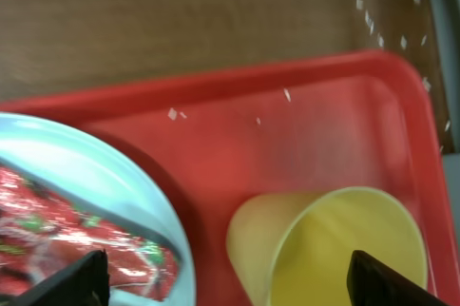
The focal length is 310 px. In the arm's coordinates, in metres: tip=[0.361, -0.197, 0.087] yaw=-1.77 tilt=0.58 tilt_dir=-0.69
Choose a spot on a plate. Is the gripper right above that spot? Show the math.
Plate: pixel (60, 153)
Going straight down, the gripper lands at: (182, 221)
Offset right in the picture ≈ -0.065 m
Offset up in the picture ≈ 0.039 m
Picture right, in the arm's axes = (cos(yaw), sin(yaw)) = (cos(-1.77), sin(-1.77)) = (-0.198, -0.980)
Picture up, in the arm's axes = (-sin(yaw), cos(yaw)) = (0.980, -0.198)
Move = offset right × picture right + offset up × picture up = -0.065 × (-0.198, -0.980) + 0.039 × (0.980, -0.198) = (0.051, 0.056) m
Goal = tip + move = (0.361, -0.197) + (0.051, 0.056) = (0.412, -0.141) m
Length of the move = √(0.051² + 0.056²) = 0.076 m
Lined up (within 0.02 m)? 0.076 ≥ 0.02, so no
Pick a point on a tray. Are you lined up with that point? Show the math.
Tray: pixel (316, 124)
Going straight down, the gripper lands at: (182, 221)
Offset right in the picture ≈ 0.090 m
Offset up in the picture ≈ 0.063 m
Picture right, in the arm's axes = (cos(yaw), sin(yaw)) = (cos(-1.77), sin(-1.77)) = (-0.198, -0.980)
Picture up, in the arm's axes = (-sin(yaw), cos(yaw)) = (0.980, -0.198)
Move = offset right × picture right + offset up × picture up = 0.090 × (-0.198, -0.980) + 0.063 × (0.980, -0.198) = (0.044, -0.101) m
Goal = tip + move = (0.361, -0.197) + (0.044, -0.101) = (0.405, -0.298) m
Length of the move = √(0.044² + (-0.101)²) = 0.110 m
Lined up (within 0.02 m)? 0.110 ≥ 0.02, so no
